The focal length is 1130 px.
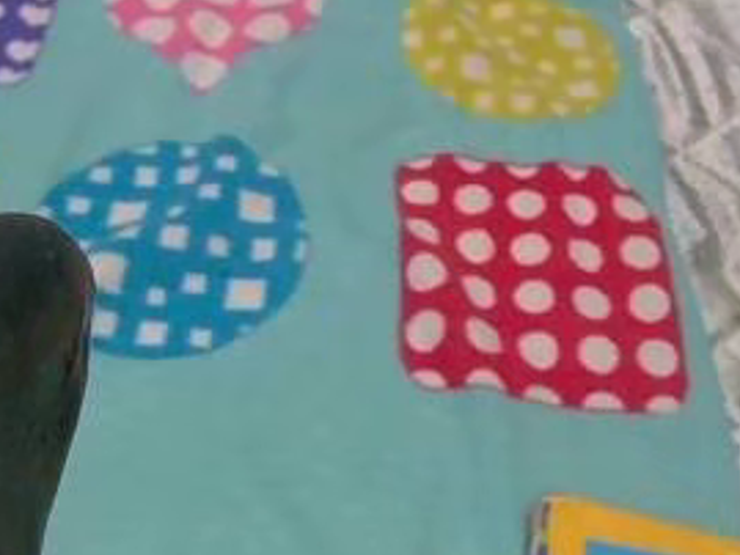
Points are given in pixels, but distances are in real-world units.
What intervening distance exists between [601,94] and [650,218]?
10.0 cm

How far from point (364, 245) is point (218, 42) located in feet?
0.542

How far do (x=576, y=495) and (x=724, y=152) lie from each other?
0.250 m

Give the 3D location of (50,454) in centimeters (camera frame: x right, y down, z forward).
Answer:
(-2.6, 1.5, 9.4)

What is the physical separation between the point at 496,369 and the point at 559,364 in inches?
1.24

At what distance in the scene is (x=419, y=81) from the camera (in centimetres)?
61.7

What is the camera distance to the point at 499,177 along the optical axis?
57.6cm

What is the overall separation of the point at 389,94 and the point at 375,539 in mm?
263

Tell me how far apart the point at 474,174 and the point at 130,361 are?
0.668ft

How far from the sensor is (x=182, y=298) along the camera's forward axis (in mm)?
500

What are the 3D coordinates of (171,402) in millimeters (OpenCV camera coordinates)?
(-81, 52, 466)

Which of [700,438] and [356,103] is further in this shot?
[356,103]

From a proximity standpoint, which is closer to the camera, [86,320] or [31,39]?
[86,320]

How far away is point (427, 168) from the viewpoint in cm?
57.3

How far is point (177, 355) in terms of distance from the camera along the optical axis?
1.577ft

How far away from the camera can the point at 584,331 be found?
51.8 cm

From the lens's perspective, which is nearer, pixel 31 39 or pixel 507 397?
pixel 507 397

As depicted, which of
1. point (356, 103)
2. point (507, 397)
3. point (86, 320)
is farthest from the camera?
point (356, 103)

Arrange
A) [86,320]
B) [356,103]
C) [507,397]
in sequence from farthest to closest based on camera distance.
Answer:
[356,103]
[507,397]
[86,320]

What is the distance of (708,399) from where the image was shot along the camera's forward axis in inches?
19.85

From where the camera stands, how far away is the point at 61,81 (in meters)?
0.584

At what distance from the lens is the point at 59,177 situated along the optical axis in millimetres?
539

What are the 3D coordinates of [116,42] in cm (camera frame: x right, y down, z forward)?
(-13.8, -12.9, 61.0)
